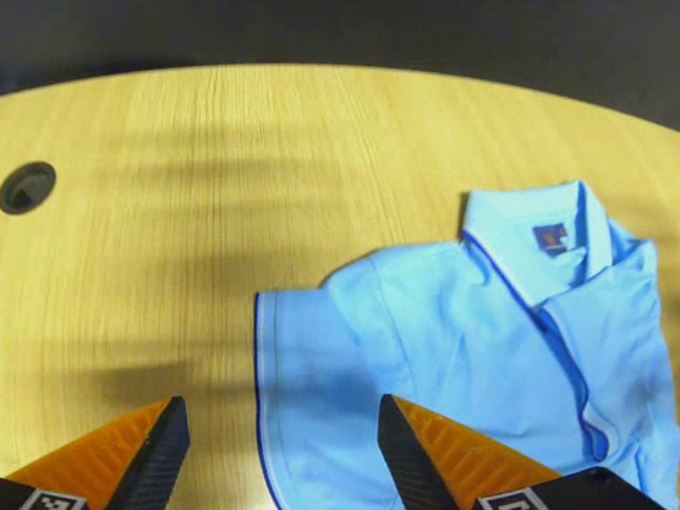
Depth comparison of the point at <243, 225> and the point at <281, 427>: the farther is the point at <243, 225>.
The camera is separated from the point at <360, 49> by 0.33 m.
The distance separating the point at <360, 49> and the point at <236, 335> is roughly 0.31 m.
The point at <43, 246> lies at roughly 0.23 m from the camera.
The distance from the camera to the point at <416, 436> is 0.12 m.
